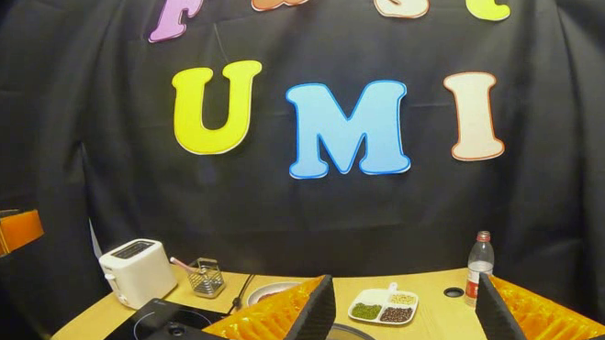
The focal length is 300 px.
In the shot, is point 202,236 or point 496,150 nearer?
point 496,150

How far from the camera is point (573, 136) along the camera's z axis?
61.2cm

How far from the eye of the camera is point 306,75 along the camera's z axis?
82.9cm

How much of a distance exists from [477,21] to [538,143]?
49.5 centimetres

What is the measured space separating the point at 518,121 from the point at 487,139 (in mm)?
133

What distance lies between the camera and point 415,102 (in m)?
0.773

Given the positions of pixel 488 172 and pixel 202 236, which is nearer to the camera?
pixel 488 172

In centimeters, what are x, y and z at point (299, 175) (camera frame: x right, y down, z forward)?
(-0.9, 1.8, 86.3)

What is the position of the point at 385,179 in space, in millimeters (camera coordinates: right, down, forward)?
(234, 31, 815)

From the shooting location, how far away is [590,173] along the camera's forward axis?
544 mm

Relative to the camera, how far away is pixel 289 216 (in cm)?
88.3

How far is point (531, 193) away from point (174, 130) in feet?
3.821

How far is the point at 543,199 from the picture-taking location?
67.2 centimetres

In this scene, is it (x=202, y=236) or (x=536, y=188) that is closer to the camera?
(x=536, y=188)

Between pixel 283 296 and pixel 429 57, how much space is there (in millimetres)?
849

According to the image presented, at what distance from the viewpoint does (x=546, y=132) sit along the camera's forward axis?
0.653m

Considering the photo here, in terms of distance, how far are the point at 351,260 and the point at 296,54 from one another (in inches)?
28.44

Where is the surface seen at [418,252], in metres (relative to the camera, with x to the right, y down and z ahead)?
(0.335, 0.291, 0.814)

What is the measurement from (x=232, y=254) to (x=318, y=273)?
0.288 metres

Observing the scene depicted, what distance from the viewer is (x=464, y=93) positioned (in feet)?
2.410

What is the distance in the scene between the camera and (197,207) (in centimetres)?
93.7
